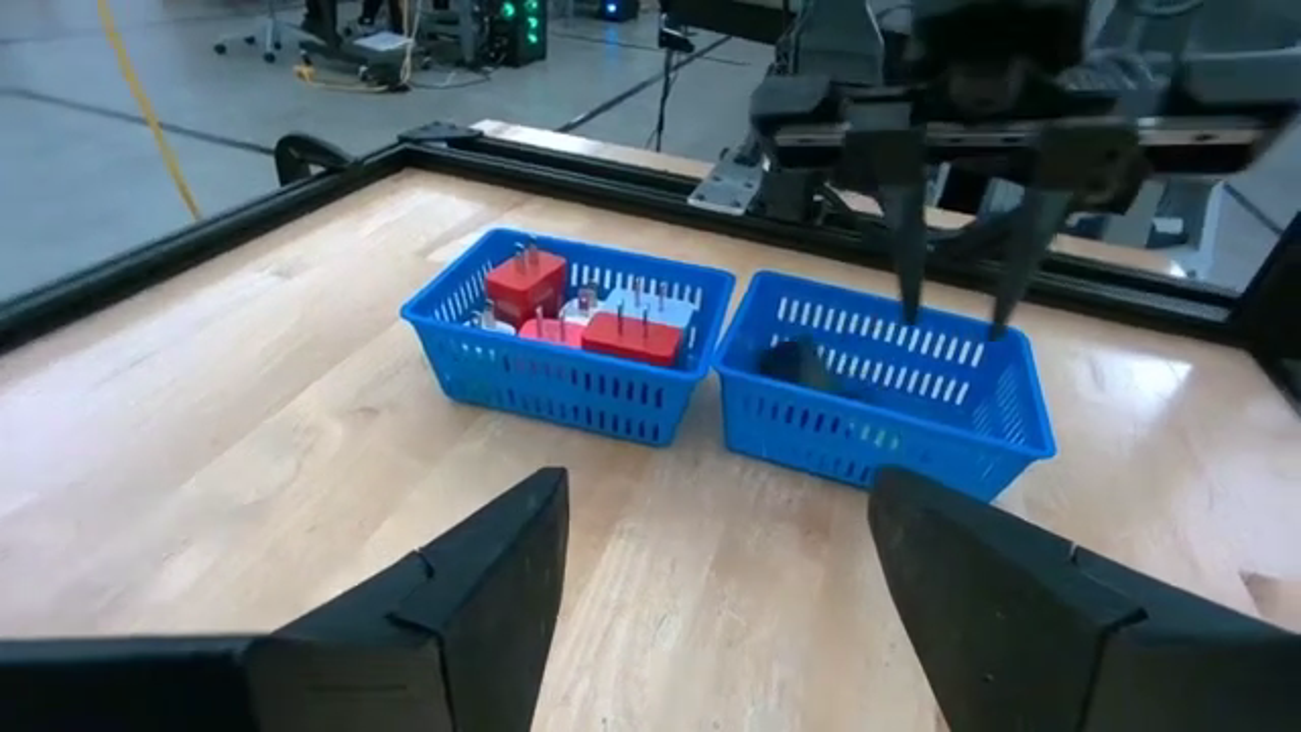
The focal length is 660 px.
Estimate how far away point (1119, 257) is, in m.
0.586
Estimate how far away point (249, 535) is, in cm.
27.2
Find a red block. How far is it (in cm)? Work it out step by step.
Location: (639, 338)
Endpoints: (585, 328), (677, 348)
Size in pixels = √((677 - 585)² + (348 - 328)²) = 94 px
True size ≈ 4.6 cm
Depth = focal length × true size / size in pixels = 660 × 4.6 / 94 = 32.3 cm
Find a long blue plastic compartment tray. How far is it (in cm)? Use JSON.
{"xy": [606, 395], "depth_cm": 32.0}
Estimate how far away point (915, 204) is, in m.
0.256
